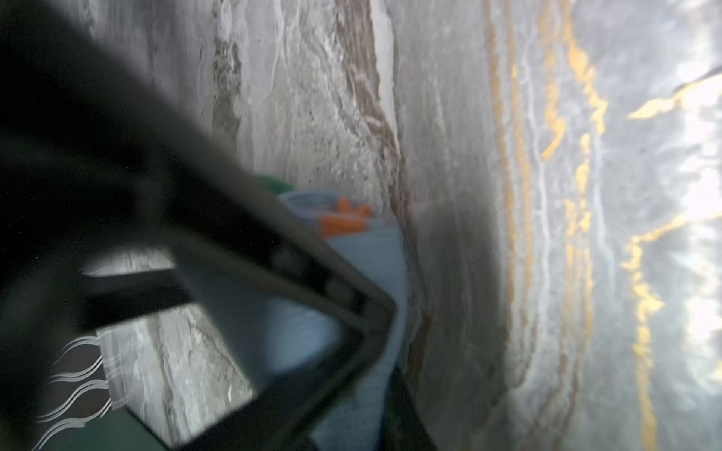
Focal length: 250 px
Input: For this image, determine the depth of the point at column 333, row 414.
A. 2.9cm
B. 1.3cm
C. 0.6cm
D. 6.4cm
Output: D
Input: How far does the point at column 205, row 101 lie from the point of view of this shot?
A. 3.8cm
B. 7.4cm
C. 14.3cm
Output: C
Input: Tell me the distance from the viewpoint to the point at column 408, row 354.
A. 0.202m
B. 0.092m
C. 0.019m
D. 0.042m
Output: B
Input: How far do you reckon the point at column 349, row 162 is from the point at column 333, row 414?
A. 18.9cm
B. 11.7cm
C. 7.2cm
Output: C
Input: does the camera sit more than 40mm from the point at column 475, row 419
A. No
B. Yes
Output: B
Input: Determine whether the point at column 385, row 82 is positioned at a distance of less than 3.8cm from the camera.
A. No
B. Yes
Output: A
